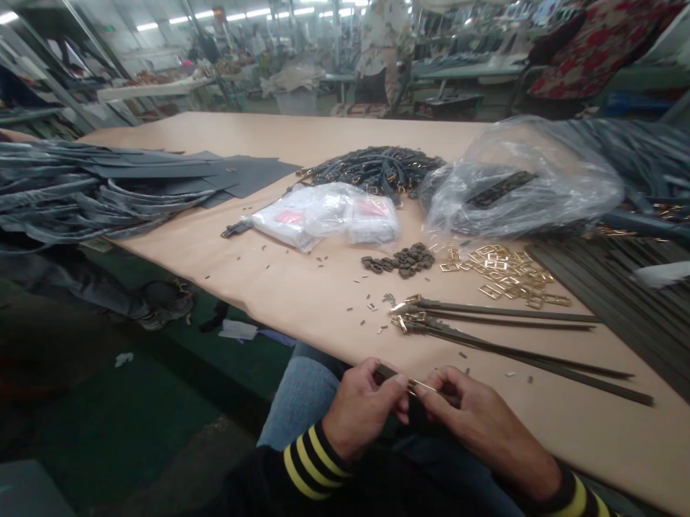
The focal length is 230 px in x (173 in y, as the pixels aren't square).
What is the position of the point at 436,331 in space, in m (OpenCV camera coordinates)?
(0.122, 0.132, 0.323)

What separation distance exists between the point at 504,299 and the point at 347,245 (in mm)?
279

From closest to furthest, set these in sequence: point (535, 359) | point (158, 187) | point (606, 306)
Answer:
point (535, 359)
point (606, 306)
point (158, 187)

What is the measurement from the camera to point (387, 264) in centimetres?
41.9

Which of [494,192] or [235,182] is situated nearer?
[494,192]

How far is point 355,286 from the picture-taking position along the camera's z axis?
39.3cm

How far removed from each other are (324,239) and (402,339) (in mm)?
276

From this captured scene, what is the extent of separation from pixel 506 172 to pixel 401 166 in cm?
21.6

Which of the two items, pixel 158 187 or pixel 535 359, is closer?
pixel 535 359

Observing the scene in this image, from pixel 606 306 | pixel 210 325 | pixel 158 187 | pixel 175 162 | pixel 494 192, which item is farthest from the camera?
pixel 210 325

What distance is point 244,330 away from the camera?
1.054m

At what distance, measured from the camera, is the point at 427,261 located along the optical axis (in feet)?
1.380

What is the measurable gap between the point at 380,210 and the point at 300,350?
0.378 metres

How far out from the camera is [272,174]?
29.35 inches

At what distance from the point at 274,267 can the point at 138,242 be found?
378 mm

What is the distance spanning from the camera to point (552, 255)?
43.0 cm

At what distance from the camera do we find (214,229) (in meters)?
0.527

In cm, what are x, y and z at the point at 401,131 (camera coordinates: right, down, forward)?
(32.6, -99.8, 141.5)

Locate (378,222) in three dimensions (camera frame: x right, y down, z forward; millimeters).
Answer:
(63, -93, 449)

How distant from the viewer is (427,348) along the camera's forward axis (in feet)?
1.032

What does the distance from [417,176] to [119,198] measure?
28.78 inches

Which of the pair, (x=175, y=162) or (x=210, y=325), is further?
(x=210, y=325)

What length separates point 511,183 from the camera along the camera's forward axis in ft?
1.678
